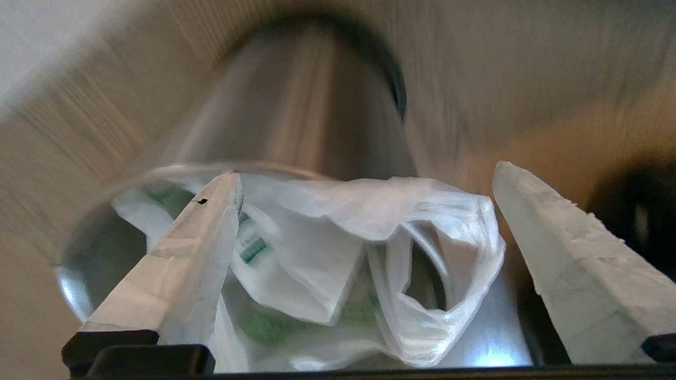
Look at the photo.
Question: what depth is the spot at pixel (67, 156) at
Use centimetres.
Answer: 49.9 centimetres.

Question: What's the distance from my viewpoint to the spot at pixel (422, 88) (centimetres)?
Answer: 42.9 centimetres.

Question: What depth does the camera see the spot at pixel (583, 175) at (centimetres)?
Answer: 49.5 centimetres.

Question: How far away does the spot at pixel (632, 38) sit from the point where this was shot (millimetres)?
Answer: 393 millimetres.

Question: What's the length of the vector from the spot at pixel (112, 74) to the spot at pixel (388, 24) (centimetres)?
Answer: 34.8 centimetres.

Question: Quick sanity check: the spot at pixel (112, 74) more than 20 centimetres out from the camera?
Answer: Yep.

